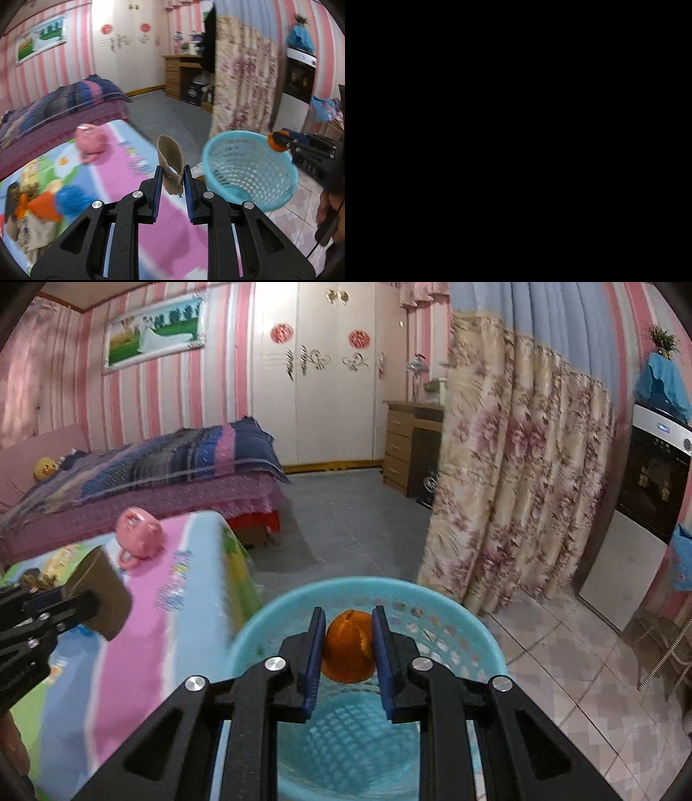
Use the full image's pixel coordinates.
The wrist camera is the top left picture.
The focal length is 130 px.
Query: Please report the distance between the lens and the cartoon-print table @ (138,170).
Result: Approx. 268 mm.
Query: Along the viewing direction, how far away is the peel @ (275,147)?
Result: Approx. 169 mm.
Query: distance between the blue scrubber ball @ (69,199) and the peel @ (275,147)?
Result: Approx. 350 mm.
Query: How far is the surface at (95,41) from where the picture was taken?
Result: Approx. 1509 mm.
Query: Estimate the camera's range to the blue scrubber ball @ (69,199).
Result: Approx. 154 mm.
Query: What is the depth separation between the surface at (108,42) and the surface at (147,80), the farther of the two?
Result: Approx. 832 mm.
Query: Compute the norm of the vector from the pink toy @ (91,140) to the cartoon-print table @ (138,170).
Result: Approx. 140 mm.
Query: Depth check: is the pink toy @ (91,140) in front of the surface at (175,214) from the camera's point of view? Write 1 for yes and 0 for no.
Result: 0
